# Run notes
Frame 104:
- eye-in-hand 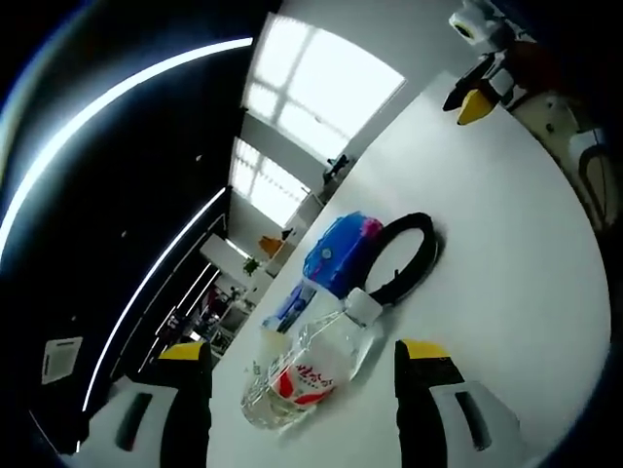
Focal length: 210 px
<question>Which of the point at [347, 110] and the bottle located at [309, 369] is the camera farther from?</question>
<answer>The point at [347, 110] sits farther back.</answer>
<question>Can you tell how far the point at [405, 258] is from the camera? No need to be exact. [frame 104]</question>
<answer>Its depth is about 22 cm.</answer>
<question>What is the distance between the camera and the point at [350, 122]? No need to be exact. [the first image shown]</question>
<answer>Looks like 211 cm.</answer>
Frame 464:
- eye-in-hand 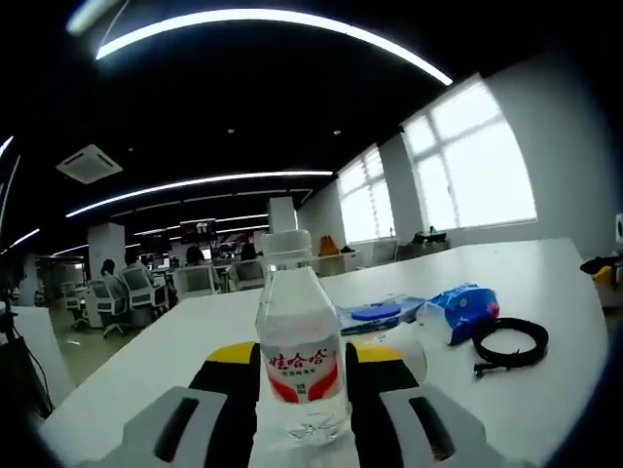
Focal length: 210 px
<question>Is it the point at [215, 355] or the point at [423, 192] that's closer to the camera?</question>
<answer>The nearer one is the point at [215, 355].</answer>
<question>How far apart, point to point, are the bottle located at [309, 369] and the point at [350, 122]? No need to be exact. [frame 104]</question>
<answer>My estimate is 257 cm.</answer>
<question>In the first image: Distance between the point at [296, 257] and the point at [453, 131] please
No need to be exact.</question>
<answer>That's roughly 79 cm.</answer>
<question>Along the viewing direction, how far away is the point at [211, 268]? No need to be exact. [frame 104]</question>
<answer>Approximately 466 cm.</answer>
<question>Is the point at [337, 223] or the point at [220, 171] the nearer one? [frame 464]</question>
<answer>The point at [220, 171], it seems.</answer>
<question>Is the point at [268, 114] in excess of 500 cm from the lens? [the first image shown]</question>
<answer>no</answer>
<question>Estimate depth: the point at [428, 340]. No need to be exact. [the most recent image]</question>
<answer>26 cm.</answer>
